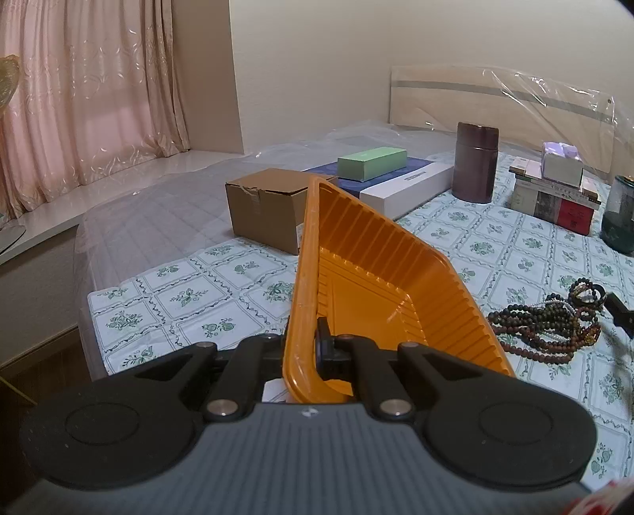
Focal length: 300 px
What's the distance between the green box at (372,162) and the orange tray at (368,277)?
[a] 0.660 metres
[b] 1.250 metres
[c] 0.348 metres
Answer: [c]
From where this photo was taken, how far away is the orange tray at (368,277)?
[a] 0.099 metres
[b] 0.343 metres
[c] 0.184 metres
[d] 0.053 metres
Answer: [b]
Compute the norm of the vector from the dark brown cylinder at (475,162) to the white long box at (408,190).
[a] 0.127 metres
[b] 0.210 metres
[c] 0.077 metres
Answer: [b]
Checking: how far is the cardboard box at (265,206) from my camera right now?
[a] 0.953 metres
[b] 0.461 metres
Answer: [b]
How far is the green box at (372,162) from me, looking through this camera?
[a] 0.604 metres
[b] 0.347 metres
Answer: [a]
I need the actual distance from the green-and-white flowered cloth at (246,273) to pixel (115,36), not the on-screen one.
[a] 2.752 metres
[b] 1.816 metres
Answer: [b]
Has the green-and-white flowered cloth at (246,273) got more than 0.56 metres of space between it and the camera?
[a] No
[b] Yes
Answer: [a]
